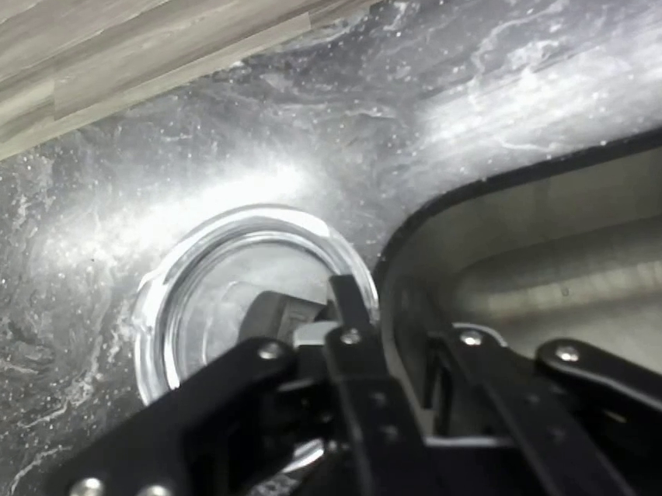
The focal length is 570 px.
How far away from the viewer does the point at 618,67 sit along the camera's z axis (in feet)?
0.616

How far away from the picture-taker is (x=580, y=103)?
0.188 m

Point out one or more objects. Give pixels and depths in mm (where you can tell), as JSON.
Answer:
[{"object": "sink", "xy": [635, 327], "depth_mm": 288}, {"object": "clear lid", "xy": [227, 298]}]

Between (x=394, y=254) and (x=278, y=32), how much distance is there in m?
1.158

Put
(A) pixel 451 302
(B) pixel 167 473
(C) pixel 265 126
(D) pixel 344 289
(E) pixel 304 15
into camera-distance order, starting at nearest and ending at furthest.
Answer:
(B) pixel 167 473 → (D) pixel 344 289 → (C) pixel 265 126 → (A) pixel 451 302 → (E) pixel 304 15

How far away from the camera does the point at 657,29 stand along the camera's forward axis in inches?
7.35

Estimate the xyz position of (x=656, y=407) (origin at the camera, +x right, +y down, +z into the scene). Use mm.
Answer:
(58, 29, 109)

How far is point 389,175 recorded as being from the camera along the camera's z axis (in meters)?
0.204

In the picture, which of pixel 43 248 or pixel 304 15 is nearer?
pixel 43 248

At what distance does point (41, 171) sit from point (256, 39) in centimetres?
109.0

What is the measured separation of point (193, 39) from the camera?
4.375 feet

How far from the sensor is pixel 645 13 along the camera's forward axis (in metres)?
0.189

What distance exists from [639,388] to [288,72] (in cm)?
16.9

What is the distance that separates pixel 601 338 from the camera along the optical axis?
291 mm

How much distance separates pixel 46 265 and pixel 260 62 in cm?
13.2

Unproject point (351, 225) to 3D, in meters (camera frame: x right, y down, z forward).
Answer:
(0.007, -0.008, 0.203)

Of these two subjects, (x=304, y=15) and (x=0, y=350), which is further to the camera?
(x=304, y=15)

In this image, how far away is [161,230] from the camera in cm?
23.1
